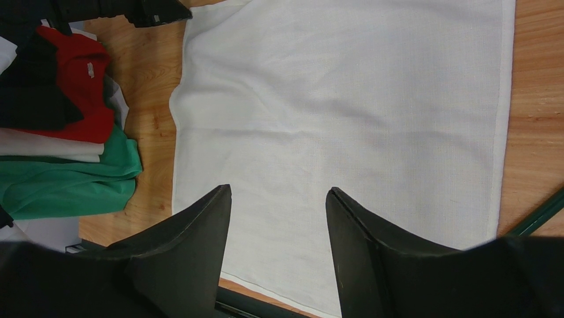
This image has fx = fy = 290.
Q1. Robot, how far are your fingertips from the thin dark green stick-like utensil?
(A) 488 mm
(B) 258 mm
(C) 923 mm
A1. B

